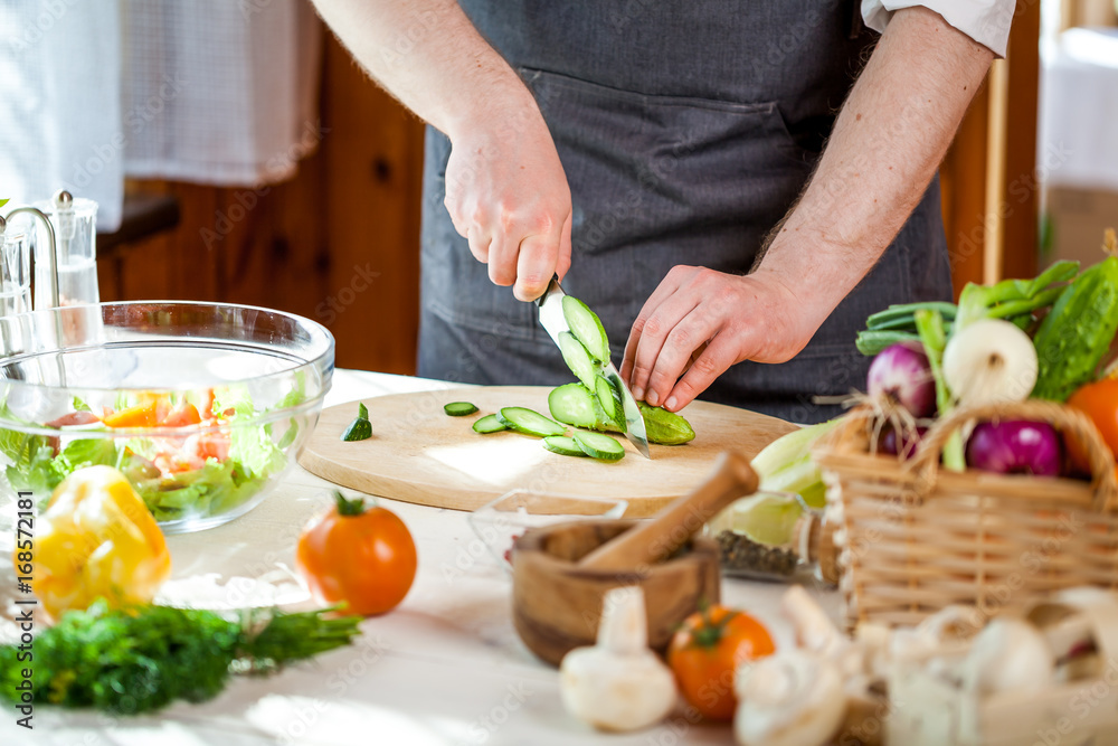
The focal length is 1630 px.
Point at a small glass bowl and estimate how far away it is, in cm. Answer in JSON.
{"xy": [532, 515], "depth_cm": 108.4}
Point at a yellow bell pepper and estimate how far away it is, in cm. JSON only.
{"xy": [97, 545], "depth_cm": 92.8}
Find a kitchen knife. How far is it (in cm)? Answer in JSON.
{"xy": [609, 369], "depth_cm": 135.9}
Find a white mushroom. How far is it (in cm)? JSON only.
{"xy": [618, 670], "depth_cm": 81.5}
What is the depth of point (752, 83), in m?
1.537
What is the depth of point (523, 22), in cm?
156.1
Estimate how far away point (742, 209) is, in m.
1.567
